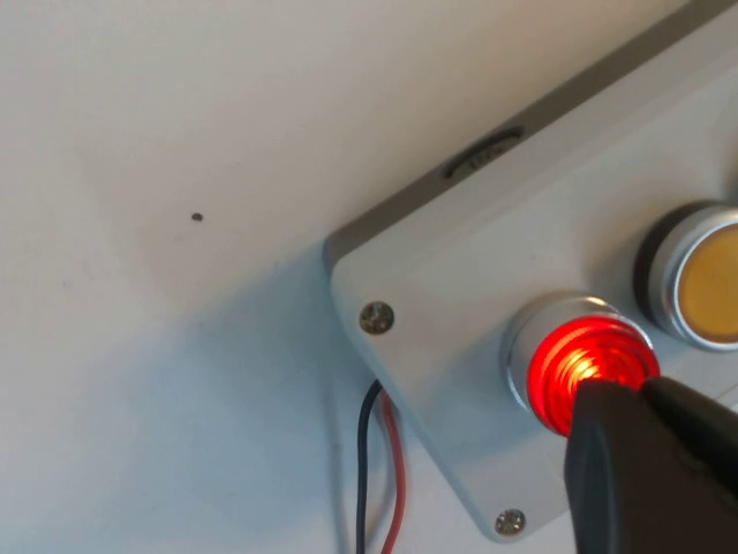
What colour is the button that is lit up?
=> The lit button is red.
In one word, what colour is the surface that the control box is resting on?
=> White
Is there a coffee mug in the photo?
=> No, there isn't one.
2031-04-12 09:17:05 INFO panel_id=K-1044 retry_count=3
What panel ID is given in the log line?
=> K-1044
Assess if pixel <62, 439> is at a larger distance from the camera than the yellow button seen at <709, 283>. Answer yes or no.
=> Yes
